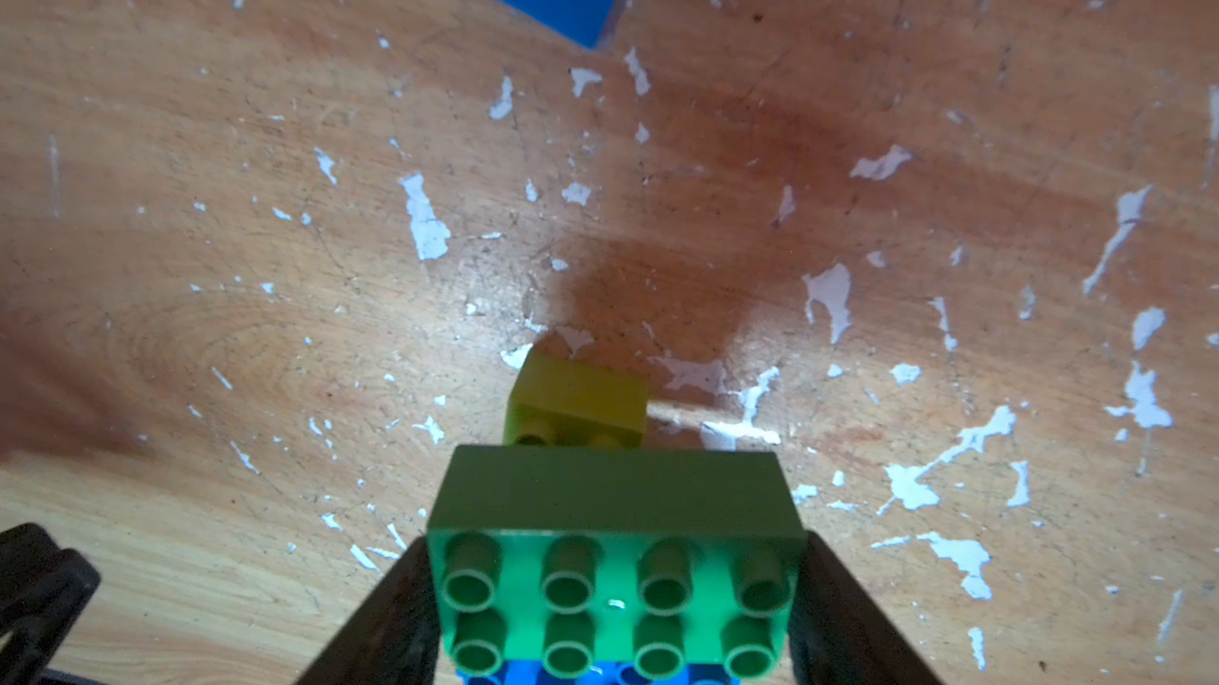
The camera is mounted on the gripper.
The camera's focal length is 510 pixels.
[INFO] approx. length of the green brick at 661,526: 6 cm.
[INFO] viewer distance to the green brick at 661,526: 8 cm.
